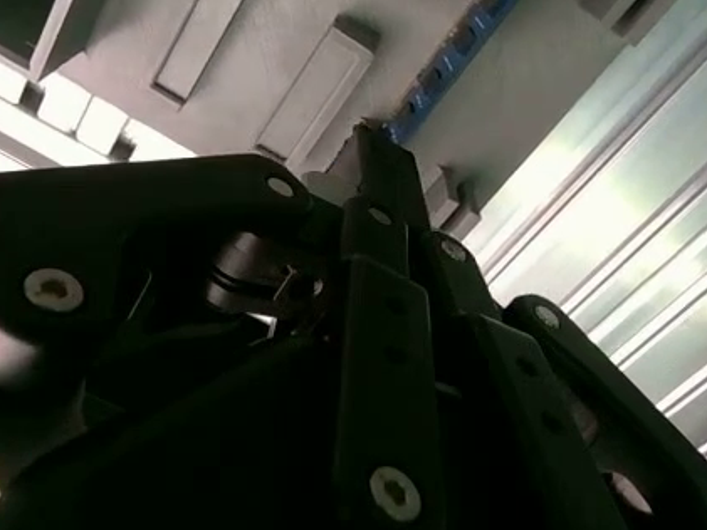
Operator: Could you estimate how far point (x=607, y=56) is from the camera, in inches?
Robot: The depth is 9.1 in.
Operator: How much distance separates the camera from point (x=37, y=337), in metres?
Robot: Depth: 0.070 m.
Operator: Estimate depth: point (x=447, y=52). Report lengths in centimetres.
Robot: It's roughly 22.3 cm from the lens.
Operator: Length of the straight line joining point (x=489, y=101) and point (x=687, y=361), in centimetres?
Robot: I'd say 16.5 cm.
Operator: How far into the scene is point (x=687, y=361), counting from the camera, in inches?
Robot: About 12.4 in from the camera.
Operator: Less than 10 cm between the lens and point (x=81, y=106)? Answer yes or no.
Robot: no
